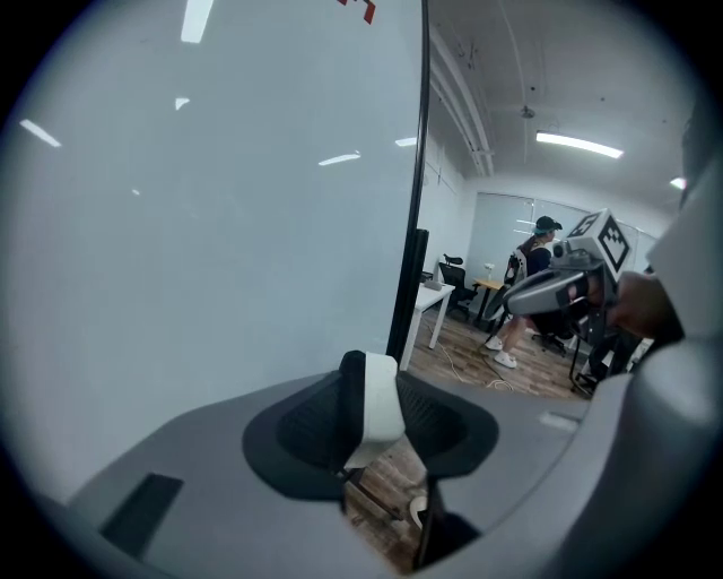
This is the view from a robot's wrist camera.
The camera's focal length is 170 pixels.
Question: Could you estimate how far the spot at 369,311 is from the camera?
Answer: 7.7 inches

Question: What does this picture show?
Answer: It is a fisheye view from a gripper held close to a large, pale, glossy board, with an office-like room visible to the right.

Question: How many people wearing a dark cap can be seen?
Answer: One.

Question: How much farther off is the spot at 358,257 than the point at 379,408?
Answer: 2.8 inches

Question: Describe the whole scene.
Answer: A gray gripper with dark finger parts fills the bottom of the view, and a large glossy white board takes up the left side. On the right, a hand holds a gray device topped with a cube carrying black-and-white markers. Behind it is a room with a wood-look floor, desks, an office chair and a person in a dark cap.

